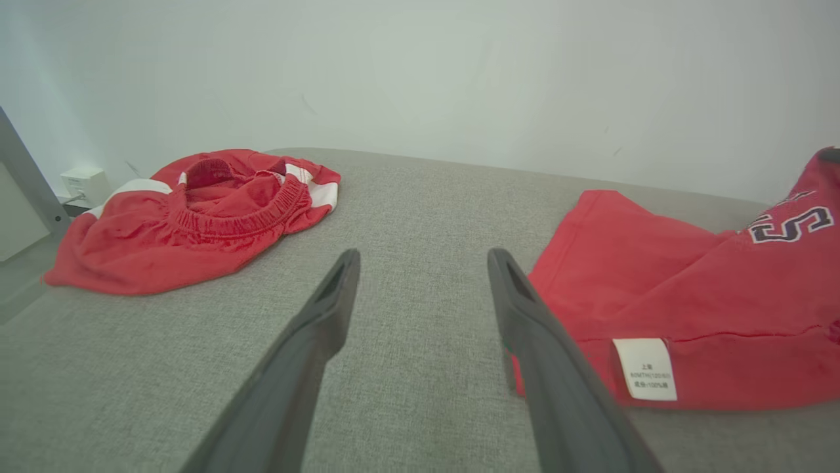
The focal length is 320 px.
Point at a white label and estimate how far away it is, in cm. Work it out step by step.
Pixel: (643, 352)
Opposite edges: (639, 338), (651, 399)
Apparent size = sqrt((651 - 639)^2 + (399 - 338)^2) = 62 px
Physical size ≈ 3.1 cm
Distance = focal length * physical size / apparent size = 320 * 3.1 / 62 = 16.0 cm
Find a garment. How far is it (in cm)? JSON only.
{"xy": [185, 224], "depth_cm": 24.7}
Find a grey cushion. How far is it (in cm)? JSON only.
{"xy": [126, 366], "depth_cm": 17.9}
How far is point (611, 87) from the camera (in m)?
0.517
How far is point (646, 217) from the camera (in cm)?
29.1
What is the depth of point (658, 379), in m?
0.161
